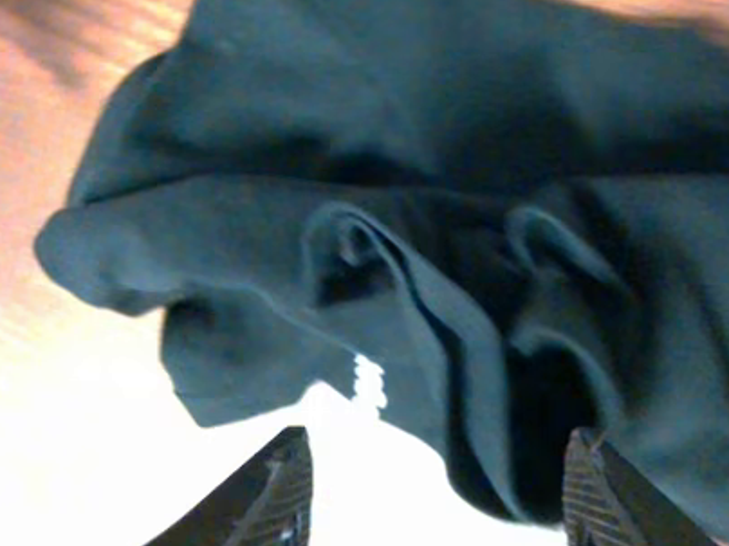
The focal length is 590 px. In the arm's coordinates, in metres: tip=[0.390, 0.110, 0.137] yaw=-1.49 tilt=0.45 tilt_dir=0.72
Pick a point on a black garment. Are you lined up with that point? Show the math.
Black garment: at (435, 173)
Spot straight below the gripper: (512, 368)
Gap right in the picture ~ -0.038 m
Gap up in the picture ~ 0.058 m
Picture right, in the arm's axes = (cos(yaw), sin(yaw)) = (cos(-1.49), sin(-1.49)) = (0.081, -0.997)
Picture up, in the arm's axes = (-sin(yaw), cos(yaw)) = (0.997, 0.081)
Move = gap right * picture right + gap up * picture up = -0.038 * (0.081, -0.997) + 0.058 * (0.997, 0.081) = (0.055, 0.043) m
New position = tip + move = (0.390, 0.110) + (0.055, 0.043) = (0.445, 0.153) m
Length of the move = sqrt(0.055**2 + 0.043**2) = 0.070 m
Lined up (within 0.02 m)? 0.070 >= 0.02, so no
